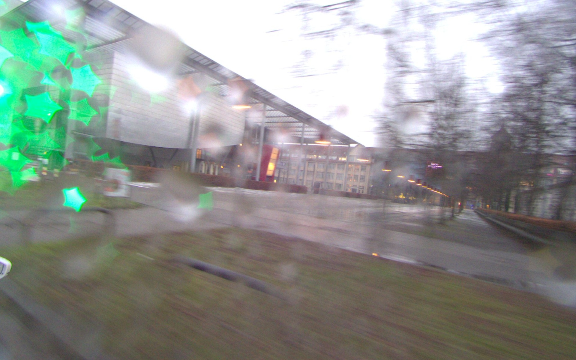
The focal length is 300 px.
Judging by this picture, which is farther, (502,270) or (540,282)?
(502,270)

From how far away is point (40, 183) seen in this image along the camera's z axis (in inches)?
481

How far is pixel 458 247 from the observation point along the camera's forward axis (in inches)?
363

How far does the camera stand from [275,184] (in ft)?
146

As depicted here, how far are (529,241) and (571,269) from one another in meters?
6.01

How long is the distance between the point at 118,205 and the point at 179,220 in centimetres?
262

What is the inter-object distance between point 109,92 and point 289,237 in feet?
117

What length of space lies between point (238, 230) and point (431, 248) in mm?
5505

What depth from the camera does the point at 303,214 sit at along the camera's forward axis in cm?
1357

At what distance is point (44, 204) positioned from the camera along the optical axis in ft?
28.3

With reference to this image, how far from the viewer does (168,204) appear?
40.7 ft

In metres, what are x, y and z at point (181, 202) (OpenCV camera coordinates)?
(-4.82, 0.63, 13.19)

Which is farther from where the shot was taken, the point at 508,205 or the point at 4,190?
the point at 508,205

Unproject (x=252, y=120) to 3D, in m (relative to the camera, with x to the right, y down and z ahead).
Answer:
(-1.01, -1.75, 8.01)

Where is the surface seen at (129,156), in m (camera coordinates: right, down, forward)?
(-27.89, -5.37, 51.68)

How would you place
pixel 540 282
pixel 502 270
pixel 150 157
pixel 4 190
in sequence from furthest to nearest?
pixel 150 157 > pixel 4 190 > pixel 502 270 > pixel 540 282

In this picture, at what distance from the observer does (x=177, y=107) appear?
136 ft

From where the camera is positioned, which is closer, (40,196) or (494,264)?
(494,264)

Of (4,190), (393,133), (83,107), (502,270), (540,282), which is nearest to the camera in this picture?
(393,133)

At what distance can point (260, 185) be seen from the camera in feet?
136

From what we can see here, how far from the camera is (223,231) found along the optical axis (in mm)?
7503

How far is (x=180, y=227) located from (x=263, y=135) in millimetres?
51073

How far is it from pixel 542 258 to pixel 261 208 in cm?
1049
